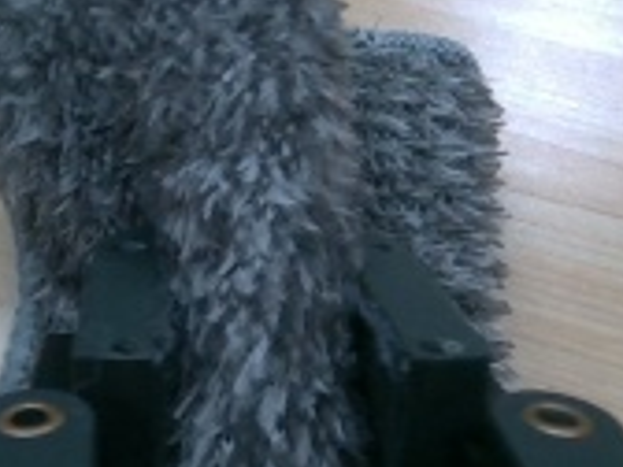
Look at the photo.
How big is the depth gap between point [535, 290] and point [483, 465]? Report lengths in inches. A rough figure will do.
My estimate is 3 in.
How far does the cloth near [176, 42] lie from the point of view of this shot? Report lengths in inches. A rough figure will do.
The depth is 4 in.
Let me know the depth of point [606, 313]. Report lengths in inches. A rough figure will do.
Maybe 6 in.
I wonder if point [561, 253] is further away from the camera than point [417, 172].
yep
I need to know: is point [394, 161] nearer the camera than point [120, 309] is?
nope
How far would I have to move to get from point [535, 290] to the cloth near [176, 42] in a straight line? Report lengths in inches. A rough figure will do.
3 in
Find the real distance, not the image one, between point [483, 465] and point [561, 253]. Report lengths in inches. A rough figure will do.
About 4 in.
